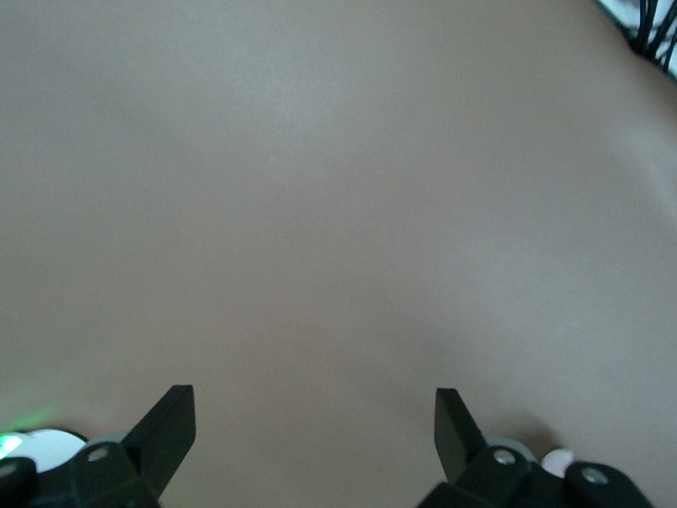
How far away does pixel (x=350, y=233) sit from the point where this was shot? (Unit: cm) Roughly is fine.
I'd say 57cm.

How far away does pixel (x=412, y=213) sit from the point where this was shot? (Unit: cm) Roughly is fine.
I'd say 56cm.

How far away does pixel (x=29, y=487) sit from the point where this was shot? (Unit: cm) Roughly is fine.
I'd say 10cm.

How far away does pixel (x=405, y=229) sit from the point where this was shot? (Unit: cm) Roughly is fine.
I'd say 57cm.

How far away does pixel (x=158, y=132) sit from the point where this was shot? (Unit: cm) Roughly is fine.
I'd say 54cm.

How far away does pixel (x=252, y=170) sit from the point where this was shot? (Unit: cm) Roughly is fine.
I'd say 55cm.

